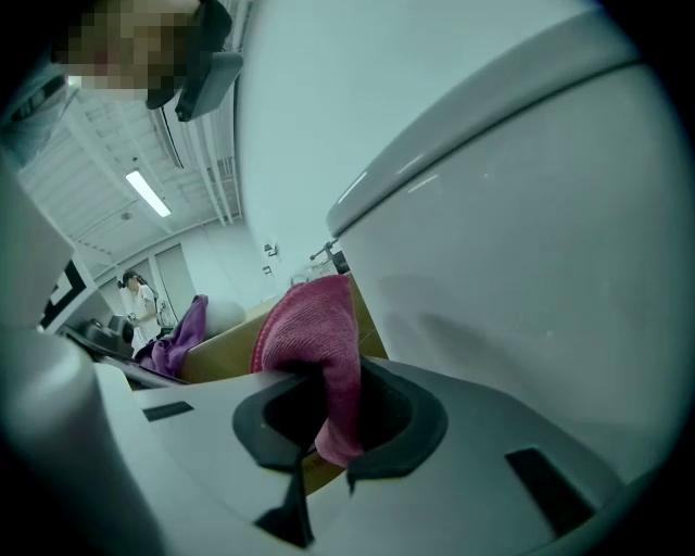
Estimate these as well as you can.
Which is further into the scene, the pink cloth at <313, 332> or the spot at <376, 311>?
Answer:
spot at <376, 311>
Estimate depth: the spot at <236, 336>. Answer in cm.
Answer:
19.7
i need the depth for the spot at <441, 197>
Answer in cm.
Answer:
6.7
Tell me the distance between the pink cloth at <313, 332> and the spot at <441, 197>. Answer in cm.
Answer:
9.4
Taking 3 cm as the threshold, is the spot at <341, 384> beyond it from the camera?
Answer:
yes
